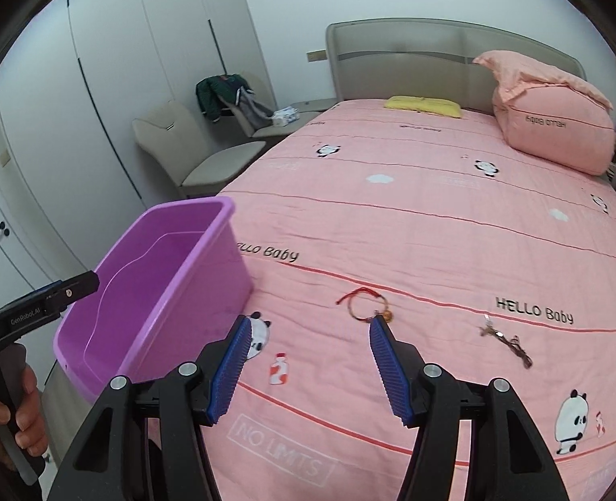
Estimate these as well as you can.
Q: How far apart, point to point, are the spot at (x=270, y=216) and the spot at (x=185, y=294)?
(a) 185 centimeters (b) 39 centimeters (c) 85 centimeters
A: b
Q: I'm wondering how far the spot at (x=486, y=95) is from the spot at (x=329, y=279).
(a) 162 centimeters (b) 343 centimeters
A: a
Q: Next: the spot at (x=270, y=216) or the spot at (x=351, y=56), which is closer to the camera?
(a) the spot at (x=270, y=216) (b) the spot at (x=351, y=56)
A: a
Q: In this image, which is closer: the spot at (x=329, y=279) or the spot at (x=460, y=436)?
(a) the spot at (x=329, y=279) (b) the spot at (x=460, y=436)
A: b
Q: Range to the spot at (x=185, y=294)?
(a) 56 centimeters (b) 28 centimeters
A: b
